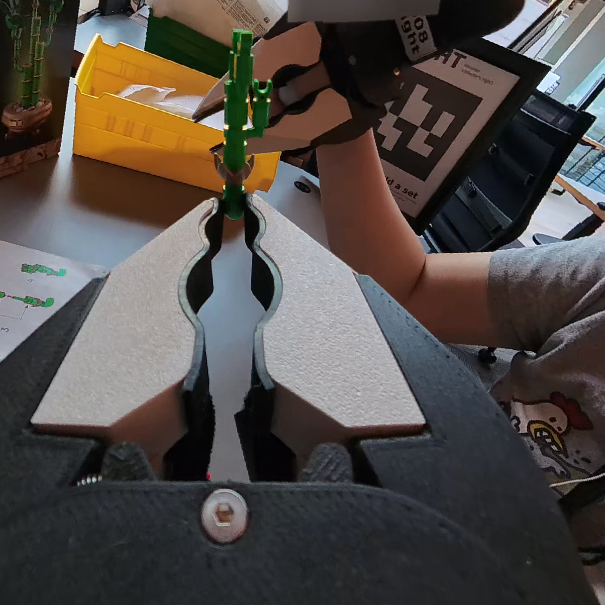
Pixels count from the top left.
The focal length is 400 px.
Please report the distance between the lens and the spot at pixel (83, 415). Measure in centimetres.
Answer: It's about 6.5 cm away.
What's the length of the vector from the spot at pixel (575, 400) to the spot at pixel (456, 129), in centimetres?
Answer: Somewhere around 42.9 cm.
How far from the camera would you say the spot at pixel (149, 72) is, in centimetres?
Answer: Approximately 57.4 cm.
How far back from the lens is the spot at pixel (36, 72), in centimetres?
Answer: Around 34.3 cm.
In this photo, does the spot at pixel (575, 400) lie less than 30 cm from the point the shot was taken from?
Answer: no
